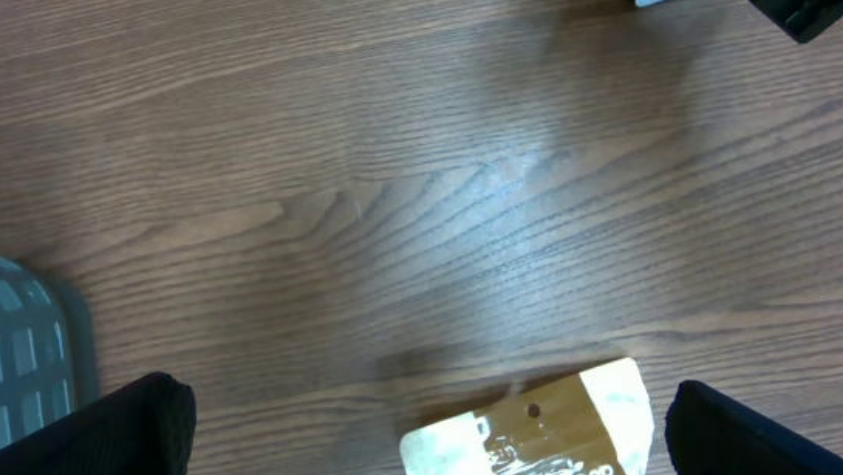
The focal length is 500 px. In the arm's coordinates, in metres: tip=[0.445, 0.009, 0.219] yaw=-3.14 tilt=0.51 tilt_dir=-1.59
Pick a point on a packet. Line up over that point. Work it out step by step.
Packet: at (549, 447)
Going straight down, the gripper lands at: (420, 299)
Gap right in the picture ~ 0.071 m
Gap up in the picture ~ -0.076 m
Picture right, in the arm's axes = (cos(yaw), sin(yaw)) = (cos(-3.14), sin(-3.14)) = (-1.000, -0.002)
Picture up, in the arm's axes = (-sin(yaw), cos(yaw)) = (0.002, -1.000)
Move = gap right * picture right + gap up * picture up = 0.071 * (-1.000, -0.002) + (-0.076) * (0.002, -1.000) = (-0.071, 0.076) m
Goal = tip + move = (0.445, 0.009) + (-0.071, 0.076) = (0.374, 0.085) m
Length of the move = sqrt((-0.071)**2 + 0.076**2) = 0.104 m
Lined up already (within 0.02 m)? 0.104 >= 0.02, so no
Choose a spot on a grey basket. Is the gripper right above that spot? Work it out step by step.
Grey basket: at (13, 372)
Going straight down, the gripper lands at: (420, 299)
Gap right in the picture ~ -0.190 m
Gap up in the picture ~ -0.029 m
Picture right, in the arm's axes = (cos(yaw), sin(yaw)) = (cos(-3.14), sin(-3.14)) = (-1.000, -0.002)
Picture up, in the arm's axes = (-sin(yaw), cos(yaw)) = (0.002, -1.000)
Move = gap right * picture right + gap up * picture up = -0.190 * (-1.000, -0.002) + (-0.029) * (0.002, -1.000) = (0.190, 0.029) m
Goal = tip + move = (0.445, 0.009) + (0.190, 0.029) = (0.635, 0.038) m
Length of the move = sqrt(0.190**2 + 0.029**2) = 0.192 m
Lined up (within 0.02 m)? 0.192 >= 0.02, so no
